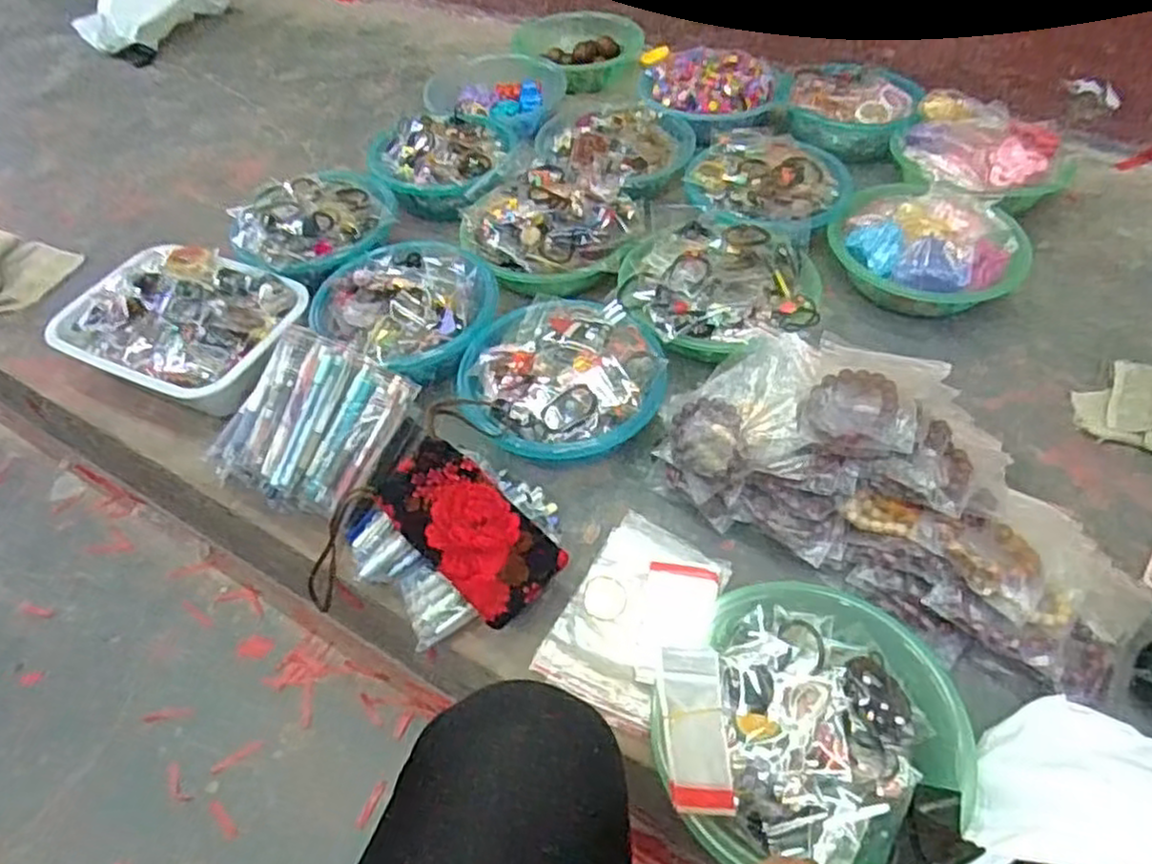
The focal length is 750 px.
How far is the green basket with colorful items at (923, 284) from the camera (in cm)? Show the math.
Endpoints: (827, 240), (1032, 264)
Real span ~ 26.5 cm
Span in the image = sqrt((1032 - 827)**2 + (264 - 240)**2) = 206 px
Distance = focal length * real span / span in the image = 750 * 26.5 / 206 = 96.5 cm
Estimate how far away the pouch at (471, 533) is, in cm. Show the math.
Endpoints: (401, 462), (536, 599)
Real span ~ 18.0 cm
Span in the image = sqrt((536 - 401)**2 + (599 - 462)**2) = 192 px
Distance = focal length * real span / span in the image = 750 * 18.0 / 192 = 70.3 cm
